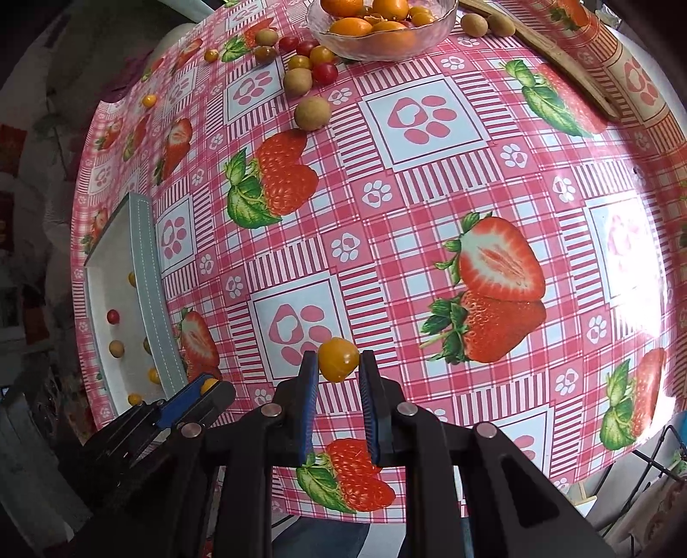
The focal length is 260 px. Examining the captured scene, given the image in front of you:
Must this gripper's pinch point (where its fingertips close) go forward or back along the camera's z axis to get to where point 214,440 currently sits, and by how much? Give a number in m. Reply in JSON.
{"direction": "back", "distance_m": 0.065}

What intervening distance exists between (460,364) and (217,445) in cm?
13.9

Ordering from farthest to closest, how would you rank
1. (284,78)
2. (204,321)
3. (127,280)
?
(127,280), (204,321), (284,78)

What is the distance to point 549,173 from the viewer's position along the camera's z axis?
0.117 meters

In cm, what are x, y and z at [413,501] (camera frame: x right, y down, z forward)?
(1.7, 4.5, 4.2)

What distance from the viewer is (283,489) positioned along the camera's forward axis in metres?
0.195

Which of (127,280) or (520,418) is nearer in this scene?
(520,418)

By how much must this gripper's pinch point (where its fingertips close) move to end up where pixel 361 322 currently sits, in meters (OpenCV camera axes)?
(0.014, -0.018, 0.039)

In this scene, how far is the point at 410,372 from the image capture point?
0.157m

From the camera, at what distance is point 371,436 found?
0.071 meters

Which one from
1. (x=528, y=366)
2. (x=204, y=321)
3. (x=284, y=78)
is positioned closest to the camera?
(x=528, y=366)

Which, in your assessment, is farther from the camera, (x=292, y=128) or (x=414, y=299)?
(x=292, y=128)

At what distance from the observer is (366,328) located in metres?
0.167

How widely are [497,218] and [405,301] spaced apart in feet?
0.256

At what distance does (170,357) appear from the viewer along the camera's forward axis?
223 mm

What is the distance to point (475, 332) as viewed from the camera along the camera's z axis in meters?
0.142

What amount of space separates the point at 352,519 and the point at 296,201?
26.4 cm

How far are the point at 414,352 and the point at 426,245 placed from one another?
0.216ft

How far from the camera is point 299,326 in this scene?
0.604 ft

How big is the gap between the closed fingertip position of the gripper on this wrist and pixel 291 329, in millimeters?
67

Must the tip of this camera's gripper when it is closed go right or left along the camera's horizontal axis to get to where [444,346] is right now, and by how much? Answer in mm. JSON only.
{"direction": "right", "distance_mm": 64}

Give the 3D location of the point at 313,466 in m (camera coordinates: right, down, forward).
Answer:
(-0.019, 0.143, 0.184)

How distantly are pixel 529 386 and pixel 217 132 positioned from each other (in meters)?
0.344

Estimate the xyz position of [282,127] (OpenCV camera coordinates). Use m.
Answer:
(-0.046, -0.139, 0.187)

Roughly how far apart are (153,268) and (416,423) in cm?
28.7

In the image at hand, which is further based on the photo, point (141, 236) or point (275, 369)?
point (141, 236)

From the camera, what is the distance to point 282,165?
0.613ft
